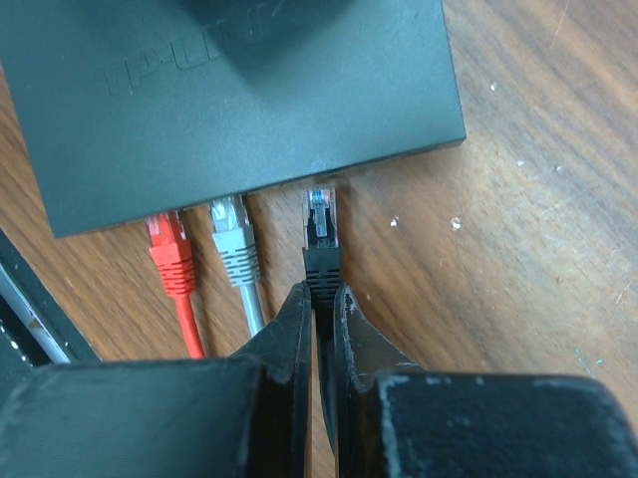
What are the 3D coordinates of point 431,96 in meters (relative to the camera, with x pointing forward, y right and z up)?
(0.111, 0.030, 0.043)

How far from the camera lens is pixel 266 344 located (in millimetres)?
89

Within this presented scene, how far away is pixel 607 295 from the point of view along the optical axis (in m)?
0.130

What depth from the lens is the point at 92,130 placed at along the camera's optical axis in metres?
0.141

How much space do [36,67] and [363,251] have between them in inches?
5.48

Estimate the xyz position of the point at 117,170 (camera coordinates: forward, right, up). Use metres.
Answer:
(0.142, -0.076, 0.027)

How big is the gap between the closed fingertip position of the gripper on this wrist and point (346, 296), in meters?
0.021

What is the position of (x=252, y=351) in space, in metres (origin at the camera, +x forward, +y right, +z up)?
(0.085, -0.016, -0.023)

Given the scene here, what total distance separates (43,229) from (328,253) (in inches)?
5.87

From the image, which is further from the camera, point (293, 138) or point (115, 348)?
point (115, 348)

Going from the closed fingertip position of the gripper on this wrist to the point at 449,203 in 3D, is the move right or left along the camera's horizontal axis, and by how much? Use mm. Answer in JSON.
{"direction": "right", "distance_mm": 45}

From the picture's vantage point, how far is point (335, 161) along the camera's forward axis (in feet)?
0.398

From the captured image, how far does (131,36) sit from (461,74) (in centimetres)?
11.2

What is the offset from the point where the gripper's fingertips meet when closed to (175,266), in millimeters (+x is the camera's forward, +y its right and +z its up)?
(4, -58, 10)

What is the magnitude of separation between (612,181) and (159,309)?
7.21 inches

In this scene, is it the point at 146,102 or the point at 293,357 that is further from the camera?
the point at 146,102

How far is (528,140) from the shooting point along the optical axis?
0.129m

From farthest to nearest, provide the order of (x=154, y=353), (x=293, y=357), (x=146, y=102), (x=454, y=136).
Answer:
(x=154, y=353), (x=146, y=102), (x=454, y=136), (x=293, y=357)

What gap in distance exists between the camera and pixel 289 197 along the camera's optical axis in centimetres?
15.3

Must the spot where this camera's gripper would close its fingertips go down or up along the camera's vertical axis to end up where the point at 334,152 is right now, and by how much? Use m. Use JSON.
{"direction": "up", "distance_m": 0.046}

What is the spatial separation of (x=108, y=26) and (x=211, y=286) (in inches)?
4.05

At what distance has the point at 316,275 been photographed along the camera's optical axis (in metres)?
0.135

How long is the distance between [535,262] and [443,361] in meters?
0.050

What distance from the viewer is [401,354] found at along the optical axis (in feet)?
0.281

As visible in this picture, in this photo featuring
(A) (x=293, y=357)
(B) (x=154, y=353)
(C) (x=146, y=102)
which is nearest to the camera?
(A) (x=293, y=357)

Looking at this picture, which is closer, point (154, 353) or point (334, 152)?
point (334, 152)

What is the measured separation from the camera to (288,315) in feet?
0.361
